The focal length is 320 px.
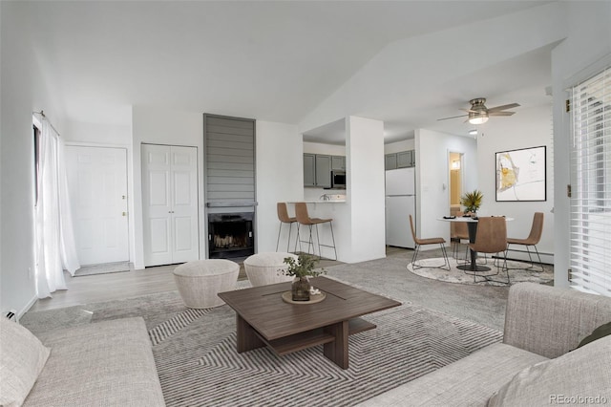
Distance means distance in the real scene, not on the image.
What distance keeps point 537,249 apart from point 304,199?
14.9ft

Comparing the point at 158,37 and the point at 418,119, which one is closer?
the point at 158,37

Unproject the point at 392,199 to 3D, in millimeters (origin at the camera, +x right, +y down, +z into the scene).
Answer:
(2007, -99, 7242)

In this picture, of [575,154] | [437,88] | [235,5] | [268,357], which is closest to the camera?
[268,357]

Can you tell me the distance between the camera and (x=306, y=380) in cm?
187

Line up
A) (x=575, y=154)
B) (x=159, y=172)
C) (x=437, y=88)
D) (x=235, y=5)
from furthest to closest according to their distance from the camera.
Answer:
1. (x=159, y=172)
2. (x=437, y=88)
3. (x=235, y=5)
4. (x=575, y=154)

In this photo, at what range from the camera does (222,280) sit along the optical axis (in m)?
3.20

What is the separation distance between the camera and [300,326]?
1.78 m

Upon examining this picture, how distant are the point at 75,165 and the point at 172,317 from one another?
457 cm

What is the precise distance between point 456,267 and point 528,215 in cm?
174

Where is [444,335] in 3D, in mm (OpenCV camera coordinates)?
(1075, 1023, 2439)

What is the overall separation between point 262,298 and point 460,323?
1.71m

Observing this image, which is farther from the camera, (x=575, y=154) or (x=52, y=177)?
(x=52, y=177)

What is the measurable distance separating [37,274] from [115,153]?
124 inches

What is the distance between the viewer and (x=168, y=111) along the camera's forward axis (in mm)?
5496

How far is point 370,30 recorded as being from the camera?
4086 millimetres

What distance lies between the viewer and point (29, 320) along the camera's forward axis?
2963mm

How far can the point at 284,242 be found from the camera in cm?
655

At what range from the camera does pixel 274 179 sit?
6.48m

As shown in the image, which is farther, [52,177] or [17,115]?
[52,177]

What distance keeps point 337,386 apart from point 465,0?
371 centimetres

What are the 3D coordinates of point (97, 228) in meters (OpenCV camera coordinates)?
(-3.99, 0.49, 6.06)

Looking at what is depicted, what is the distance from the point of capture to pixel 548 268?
474 cm
